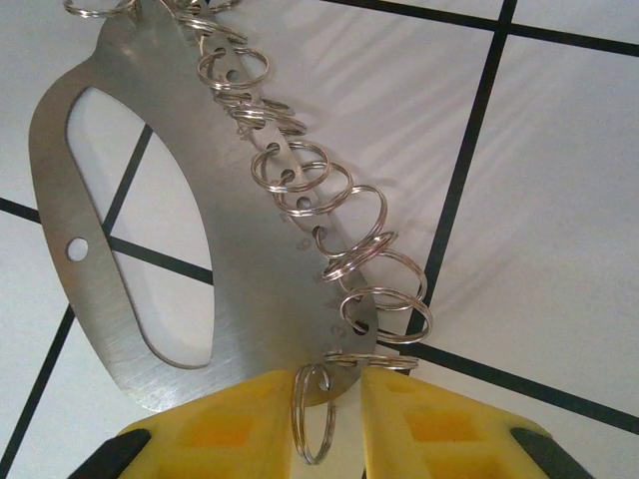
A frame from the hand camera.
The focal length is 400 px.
Query: Range to the point at (611, 363) in cm? Format: JSON
Result: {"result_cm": 9.7}
Query: Say how far the point at (611, 363) is from the point at (183, 158). In cm, please. Format: JSON
Result: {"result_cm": 13.3}
Query: How far into the scene is the point at (605, 217), counting from the camera in cm? Format: JSON
Result: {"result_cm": 10.4}
Query: How far does the camera sit from the point at (455, 264) in cm? Format: JSON
Result: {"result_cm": 10.8}
